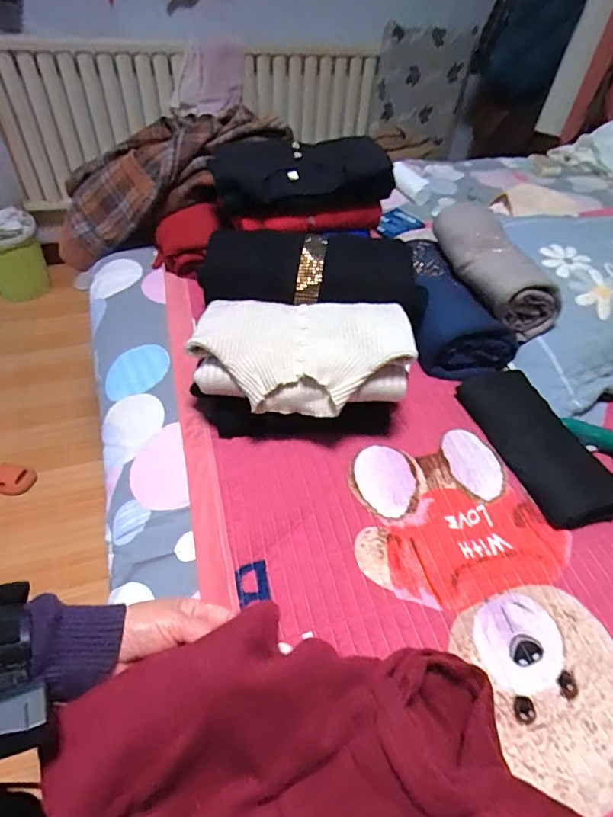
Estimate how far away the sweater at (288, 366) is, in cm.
57.1
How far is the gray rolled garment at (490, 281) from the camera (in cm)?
73.6
